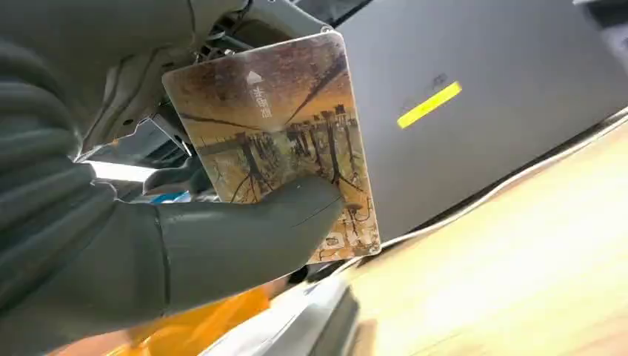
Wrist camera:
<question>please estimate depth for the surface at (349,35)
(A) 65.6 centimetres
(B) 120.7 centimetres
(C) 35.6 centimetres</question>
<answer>C</answer>
